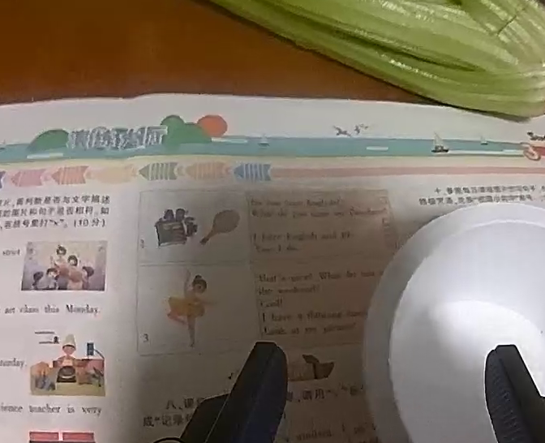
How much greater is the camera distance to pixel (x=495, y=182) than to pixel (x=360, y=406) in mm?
About 60 mm.
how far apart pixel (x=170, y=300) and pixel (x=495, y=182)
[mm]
About 159 mm.
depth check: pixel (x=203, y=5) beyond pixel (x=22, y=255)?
Yep.
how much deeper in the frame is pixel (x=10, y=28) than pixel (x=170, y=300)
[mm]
About 78 mm.
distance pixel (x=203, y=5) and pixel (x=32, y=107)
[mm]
About 118 mm.
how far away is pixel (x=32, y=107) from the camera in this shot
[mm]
About 224 mm.
